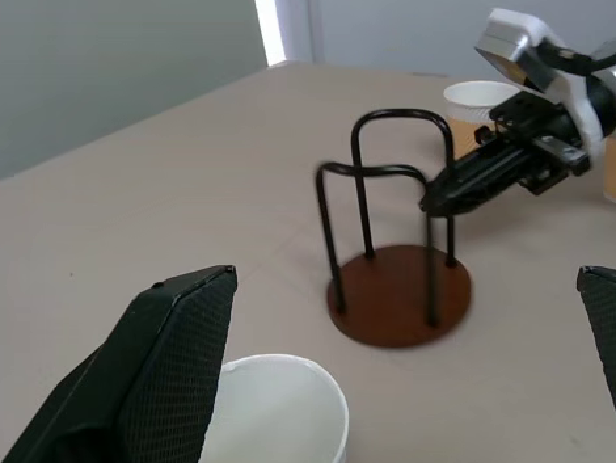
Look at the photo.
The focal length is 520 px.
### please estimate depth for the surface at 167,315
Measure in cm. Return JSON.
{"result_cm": 7.4}

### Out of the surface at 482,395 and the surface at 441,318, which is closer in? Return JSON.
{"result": "surface at 482,395"}

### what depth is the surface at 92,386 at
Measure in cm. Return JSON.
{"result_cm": 6.4}

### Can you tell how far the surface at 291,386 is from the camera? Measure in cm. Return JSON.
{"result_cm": 22.5}

